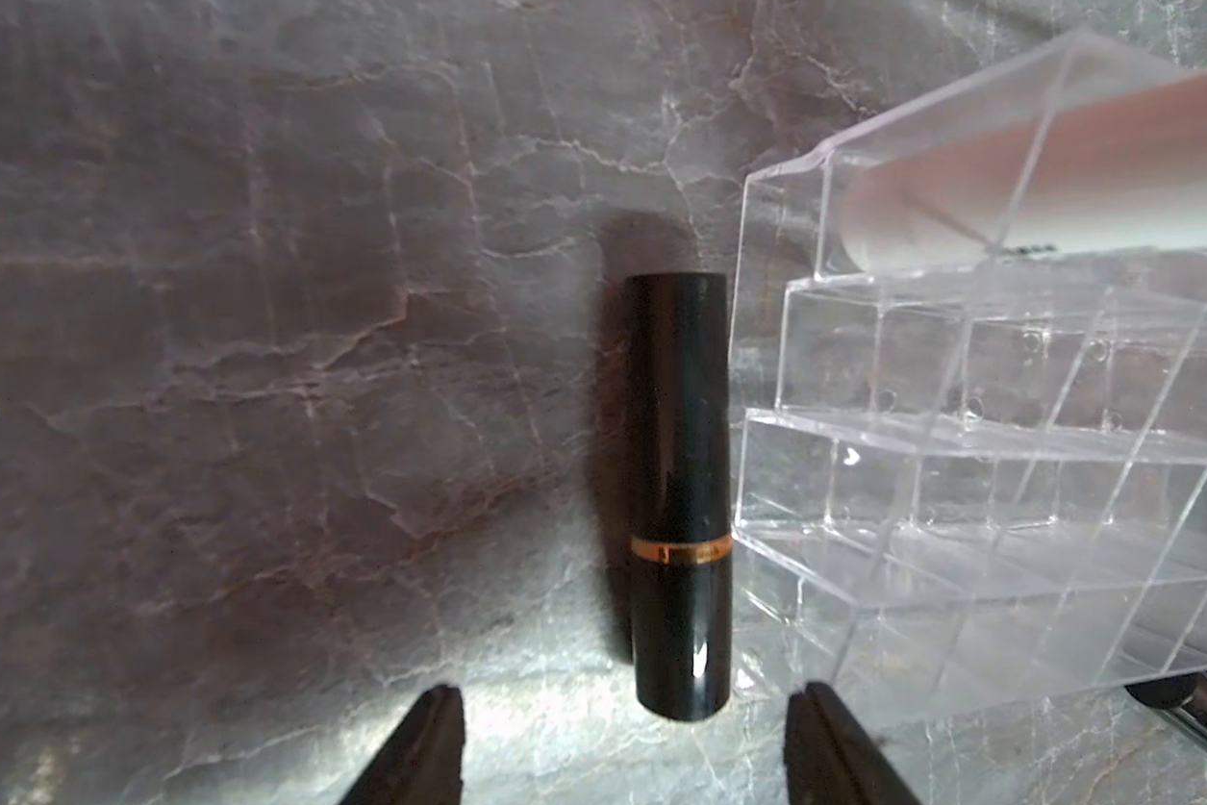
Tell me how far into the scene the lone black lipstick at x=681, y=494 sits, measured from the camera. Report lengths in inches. 5 inches.
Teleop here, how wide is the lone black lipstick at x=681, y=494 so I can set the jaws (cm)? 2 centimeters.
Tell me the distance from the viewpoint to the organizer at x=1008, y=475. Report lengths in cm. 17 centimeters.
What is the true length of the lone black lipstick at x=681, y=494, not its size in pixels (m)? 0.08 meters.
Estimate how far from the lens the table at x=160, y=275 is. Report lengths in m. 0.10 meters.
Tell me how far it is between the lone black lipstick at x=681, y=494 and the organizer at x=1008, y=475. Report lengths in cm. 11 centimeters.
